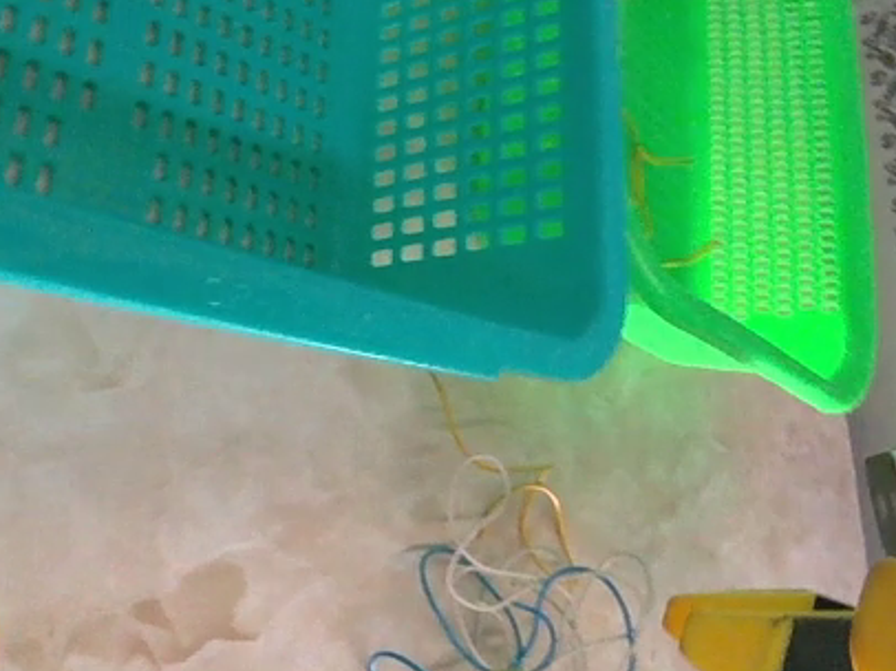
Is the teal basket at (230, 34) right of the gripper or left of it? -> Left
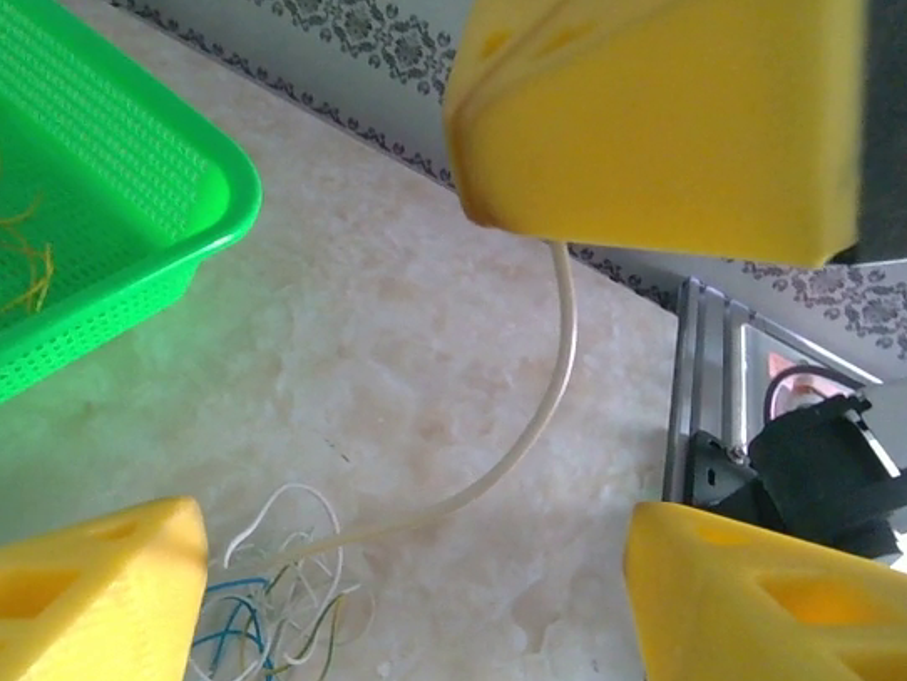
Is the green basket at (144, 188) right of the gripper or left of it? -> Left
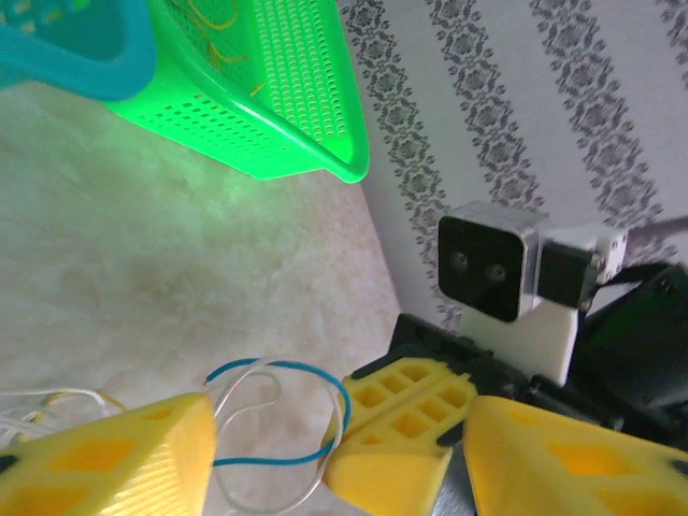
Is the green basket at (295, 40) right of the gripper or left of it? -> Left
